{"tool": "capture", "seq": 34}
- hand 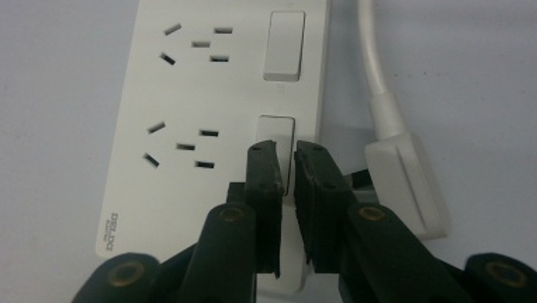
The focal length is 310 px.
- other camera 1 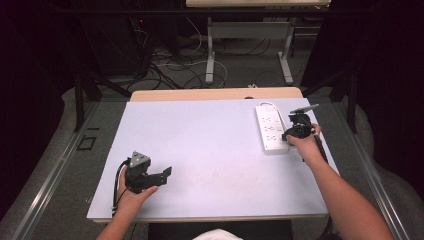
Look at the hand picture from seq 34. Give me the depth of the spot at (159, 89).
12.7 cm
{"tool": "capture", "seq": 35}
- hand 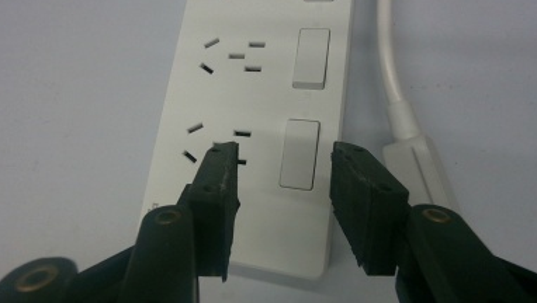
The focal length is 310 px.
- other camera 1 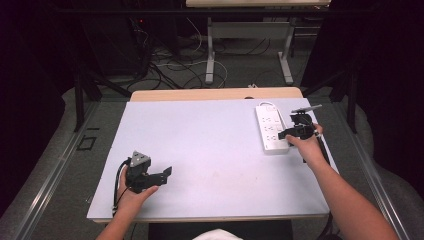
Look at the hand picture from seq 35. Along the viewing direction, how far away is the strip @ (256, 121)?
13.7 cm
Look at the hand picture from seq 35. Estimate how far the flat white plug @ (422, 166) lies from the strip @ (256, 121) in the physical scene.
6.8 cm
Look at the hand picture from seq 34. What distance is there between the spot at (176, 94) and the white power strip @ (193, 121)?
1.4 cm
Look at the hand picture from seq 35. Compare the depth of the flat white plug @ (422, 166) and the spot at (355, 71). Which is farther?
the spot at (355, 71)
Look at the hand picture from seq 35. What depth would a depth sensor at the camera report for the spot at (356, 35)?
16.1 cm
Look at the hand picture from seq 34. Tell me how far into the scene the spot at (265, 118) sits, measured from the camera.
11.7 cm
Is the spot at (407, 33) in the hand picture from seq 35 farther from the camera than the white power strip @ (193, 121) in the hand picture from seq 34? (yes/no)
yes
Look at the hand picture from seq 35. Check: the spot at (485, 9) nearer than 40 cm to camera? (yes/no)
yes
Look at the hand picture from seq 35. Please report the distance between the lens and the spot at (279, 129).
13.4 cm
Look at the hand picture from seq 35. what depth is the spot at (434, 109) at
14.7 cm
